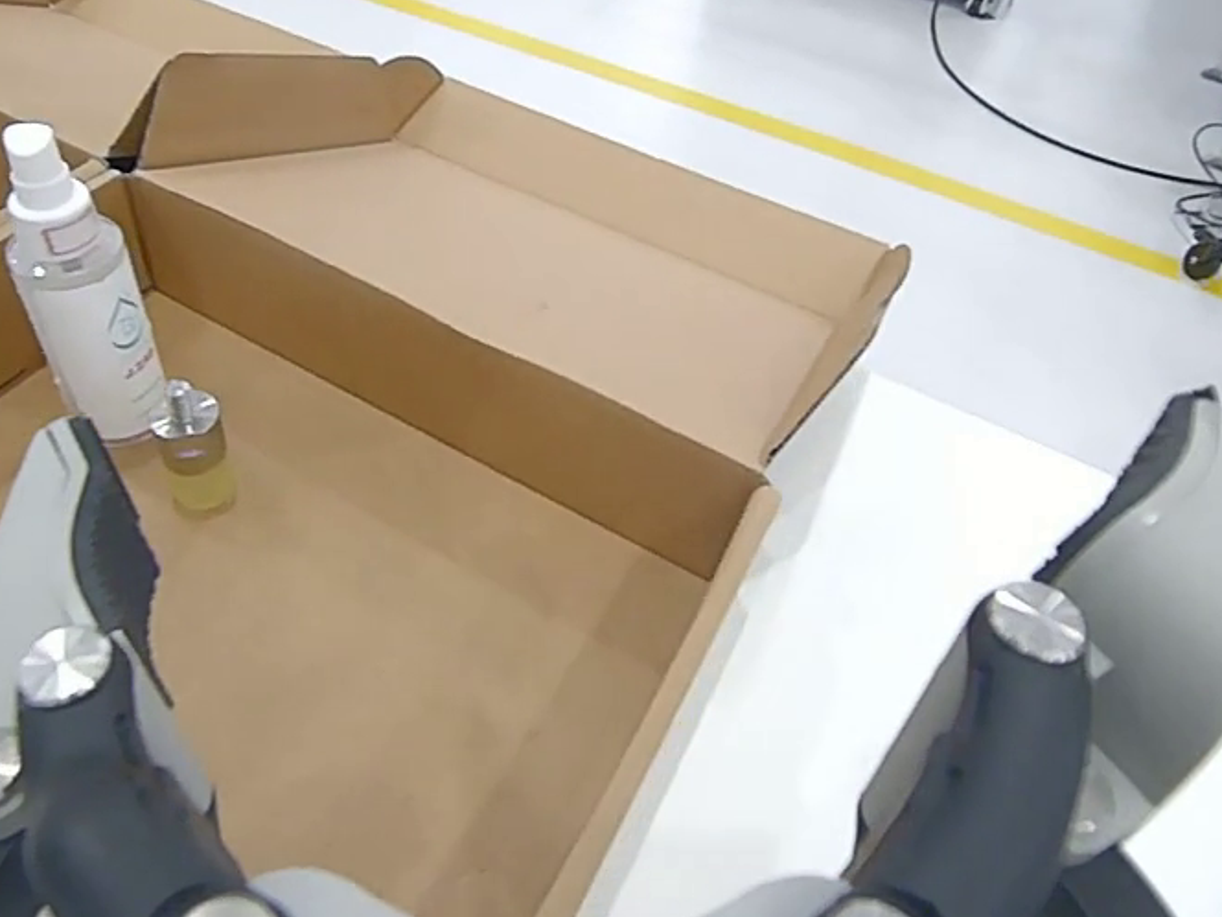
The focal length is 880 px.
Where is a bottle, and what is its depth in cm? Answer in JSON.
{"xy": [69, 258], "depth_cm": 31.5}
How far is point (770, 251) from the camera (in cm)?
52.5
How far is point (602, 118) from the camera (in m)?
1.846
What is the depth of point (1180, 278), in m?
1.694
